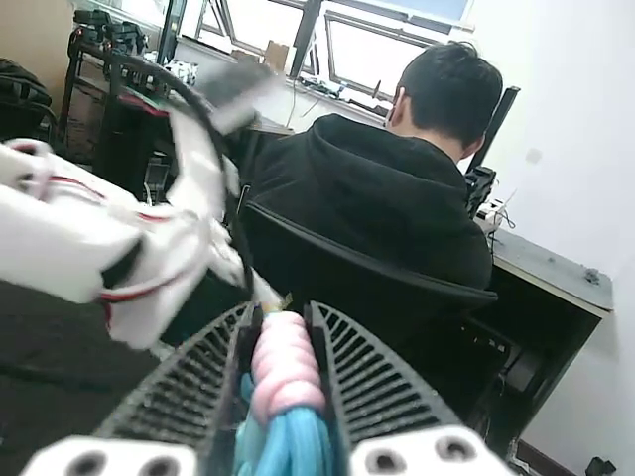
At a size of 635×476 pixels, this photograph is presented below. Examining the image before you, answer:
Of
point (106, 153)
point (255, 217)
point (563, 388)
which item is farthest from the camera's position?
point (106, 153)

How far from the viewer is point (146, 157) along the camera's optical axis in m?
2.484

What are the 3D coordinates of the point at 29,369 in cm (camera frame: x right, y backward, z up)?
(-24.9, -39.8, -12.1)

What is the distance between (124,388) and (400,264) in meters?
0.484

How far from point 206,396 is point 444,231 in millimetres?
729

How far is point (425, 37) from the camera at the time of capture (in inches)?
99.09

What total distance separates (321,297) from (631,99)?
175.9 cm

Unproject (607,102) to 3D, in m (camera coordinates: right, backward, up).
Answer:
(1.213, -1.848, 0.531)

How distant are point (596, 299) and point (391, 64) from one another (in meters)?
1.710

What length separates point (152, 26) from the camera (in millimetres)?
2655

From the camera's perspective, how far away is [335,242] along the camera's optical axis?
2.402 ft

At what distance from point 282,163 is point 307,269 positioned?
0.214 m

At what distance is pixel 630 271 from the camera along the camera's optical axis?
5.295ft

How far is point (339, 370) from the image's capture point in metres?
0.102

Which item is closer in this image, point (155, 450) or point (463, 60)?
point (155, 450)

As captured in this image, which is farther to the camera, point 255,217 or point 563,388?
point 563,388

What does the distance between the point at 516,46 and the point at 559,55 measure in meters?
0.195

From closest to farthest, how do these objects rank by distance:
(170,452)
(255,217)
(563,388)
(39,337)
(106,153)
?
(170,452)
(39,337)
(255,217)
(563,388)
(106,153)

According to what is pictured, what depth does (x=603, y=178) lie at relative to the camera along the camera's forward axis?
1.843m

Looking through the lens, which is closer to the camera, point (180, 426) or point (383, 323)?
point (180, 426)

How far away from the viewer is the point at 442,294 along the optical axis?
751 mm

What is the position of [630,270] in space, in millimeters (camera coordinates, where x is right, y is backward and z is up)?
(1148, -1623, -138)

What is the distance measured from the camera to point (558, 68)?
77.18 inches
